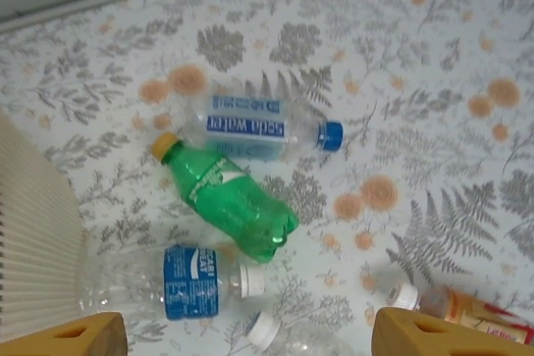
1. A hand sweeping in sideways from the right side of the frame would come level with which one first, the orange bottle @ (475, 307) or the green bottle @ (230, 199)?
The orange bottle.
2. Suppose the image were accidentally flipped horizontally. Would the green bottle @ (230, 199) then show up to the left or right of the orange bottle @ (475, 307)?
Right.
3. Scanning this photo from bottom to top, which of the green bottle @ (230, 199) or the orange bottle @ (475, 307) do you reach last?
The green bottle.
